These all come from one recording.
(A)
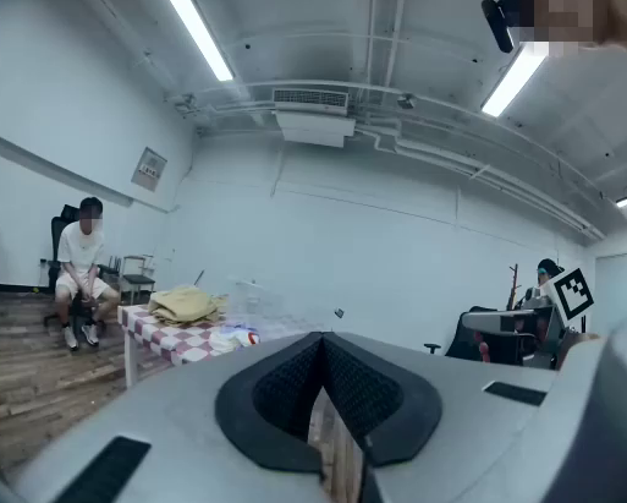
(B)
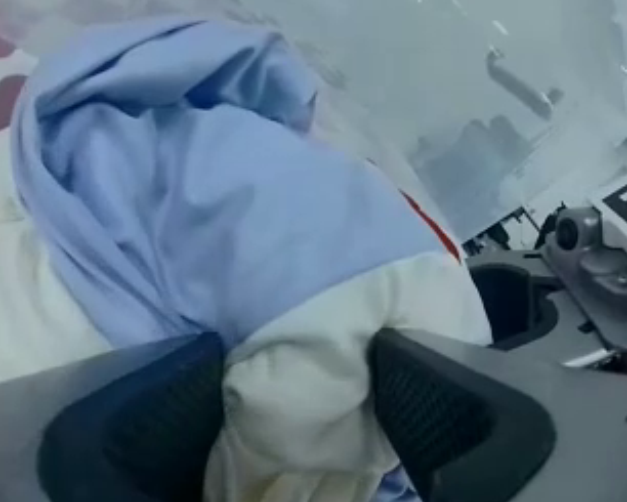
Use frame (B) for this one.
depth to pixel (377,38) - 0.5 m
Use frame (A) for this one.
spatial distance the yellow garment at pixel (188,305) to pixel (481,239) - 3.3 m
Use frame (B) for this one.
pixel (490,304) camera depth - 0.2 m
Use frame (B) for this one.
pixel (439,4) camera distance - 0.5 m
